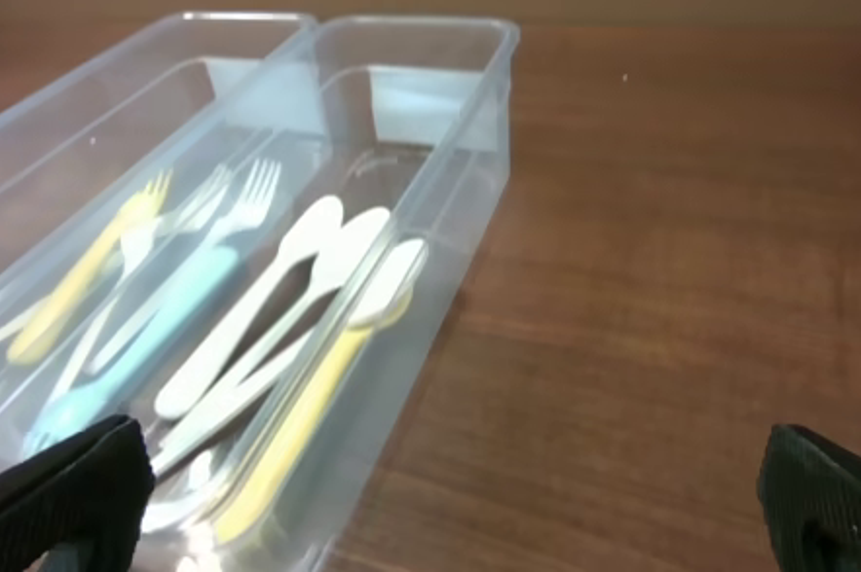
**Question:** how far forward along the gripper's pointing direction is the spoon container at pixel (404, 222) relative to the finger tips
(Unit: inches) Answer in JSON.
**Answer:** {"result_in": 6.1}

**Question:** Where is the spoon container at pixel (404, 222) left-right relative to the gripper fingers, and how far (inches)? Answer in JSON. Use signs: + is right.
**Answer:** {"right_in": -0.8}

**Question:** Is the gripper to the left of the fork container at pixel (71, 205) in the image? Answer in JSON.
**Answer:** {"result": false}

